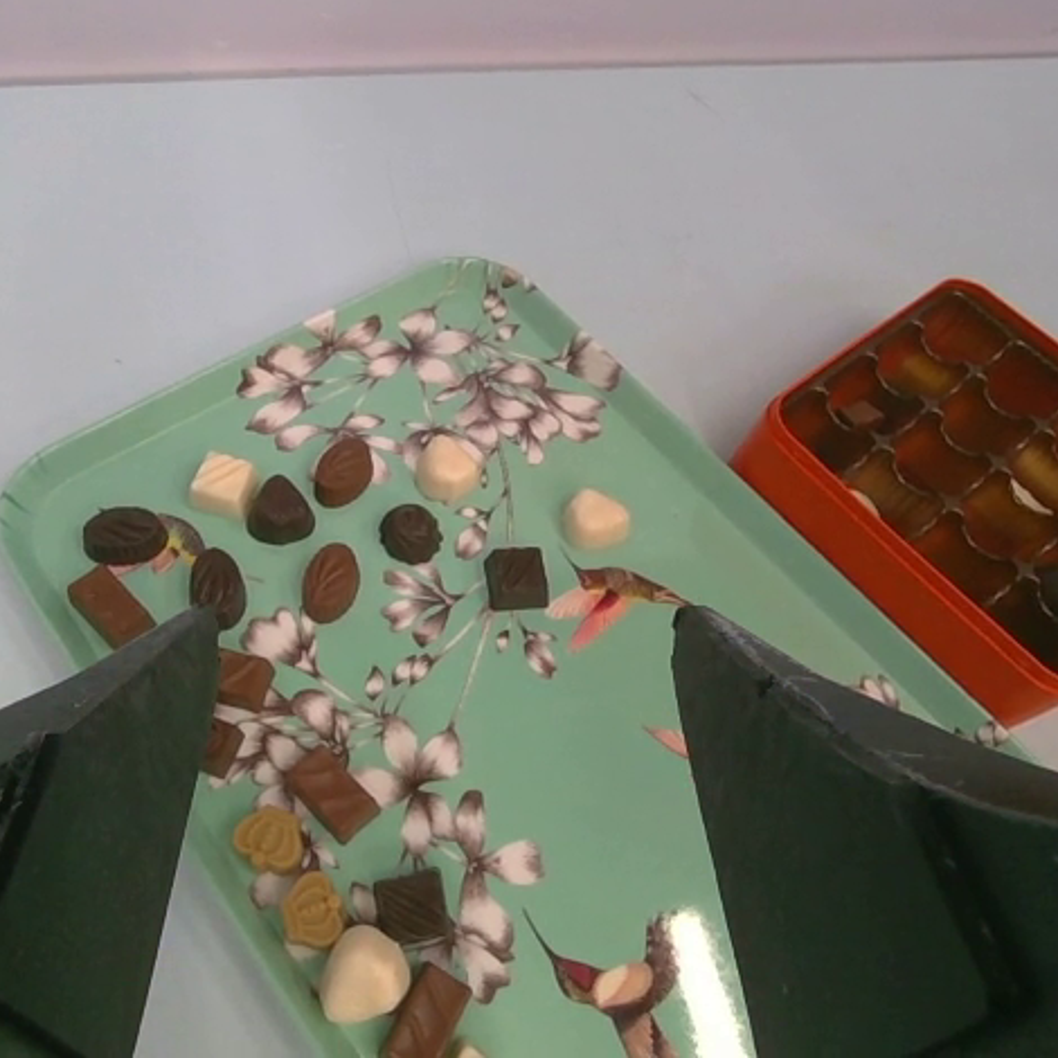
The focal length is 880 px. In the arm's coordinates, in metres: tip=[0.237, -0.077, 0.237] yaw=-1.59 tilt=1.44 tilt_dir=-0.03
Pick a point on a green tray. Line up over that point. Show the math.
Green tray: pixel (593, 845)
Spot straight below the gripper: (387, 874)
Error right in the picture ~ 0.084 m
Error up in the picture ~ 0.015 m
Picture right, in the arm's axes = (cos(yaw), sin(yaw)) = (cos(-1.59), sin(-1.59)) = (-0.019, -1.000)
Picture up, in the arm's axes = (-sin(yaw), cos(yaw)) = (1.000, -0.019)
Move = error right * picture right + error up * picture up = 0.084 * (-0.019, -1.000) + 0.015 * (1.000, -0.019) = (0.013, -0.084) m
Target = tip + move = (0.237, -0.077) + (0.013, -0.084) = (0.250, -0.161) m
Length of the move = sqrt(0.013**2 + (-0.084)**2) = 0.085 m
Already lined up (within 0.02 m)? 0.085 >= 0.02, so no
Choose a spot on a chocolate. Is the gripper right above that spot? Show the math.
Chocolate: pixel (408, 530)
Spot straight below the gripper: (387, 874)
Error right in the picture ~ 0.004 m
Error up in the picture ~ 0.148 m
Picture right, in the arm's axes = (cos(yaw), sin(yaw)) = (cos(-1.59), sin(-1.59)) = (-0.019, -1.000)
Picture up, in the arm's axes = (-sin(yaw), cos(yaw)) = (1.000, -0.019)
Move = error right * picture right + error up * picture up = 0.004 * (-0.019, -1.000) + 0.148 * (1.000, -0.019) = (0.148, -0.007) m
Target = tip + move = (0.237, -0.077) + (0.148, -0.007) = (0.385, -0.084) m
Length of the move = sqrt(0.148**2 + (-0.007)**2) = 0.148 m
Lined up (within 0.02 m)? 0.148 >= 0.02, so no
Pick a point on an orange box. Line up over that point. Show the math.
Orange box: pixel (957, 462)
Spot straight below the gripper: (387, 874)
Error right in the picture ~ 0.275 m
Error up in the picture ~ 0.193 m
Picture right, in the arm's axes = (cos(yaw), sin(yaw)) = (cos(-1.59), sin(-1.59)) = (-0.019, -1.000)
Picture up, in the arm's axes = (-sin(yaw), cos(yaw)) = (1.000, -0.019)
Move = error right * picture right + error up * picture up = 0.275 * (-0.019, -1.000) + 0.193 * (1.000, -0.019) = (0.188, -0.279) m
Target = tip + move = (0.237, -0.077) + (0.188, -0.279) = (0.425, -0.356) m
Length of the move = sqrt(0.188**2 + (-0.279)**2) = 0.336 m
Already lined up (within 0.02 m)? 0.336 >= 0.02, so no
